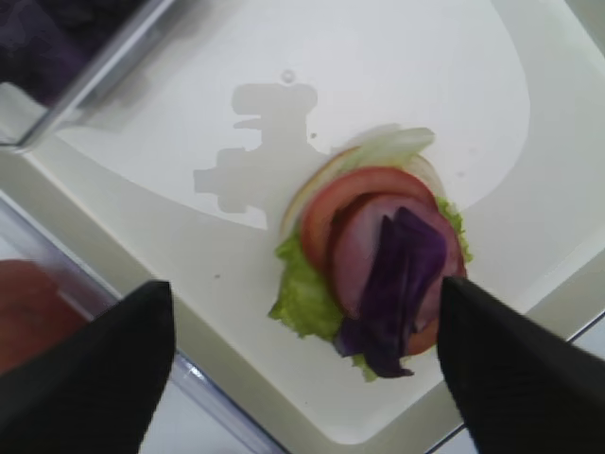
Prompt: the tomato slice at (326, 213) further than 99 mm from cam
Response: Yep

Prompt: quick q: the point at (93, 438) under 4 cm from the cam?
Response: Nope

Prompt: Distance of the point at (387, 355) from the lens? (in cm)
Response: Roughly 18.8 cm from the viewpoint.

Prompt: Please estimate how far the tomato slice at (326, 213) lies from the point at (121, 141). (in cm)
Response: ~10.2 cm

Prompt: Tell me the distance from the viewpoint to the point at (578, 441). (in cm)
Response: Around 6.4 cm.

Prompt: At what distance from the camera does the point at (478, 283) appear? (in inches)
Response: The depth is 9.5 in.

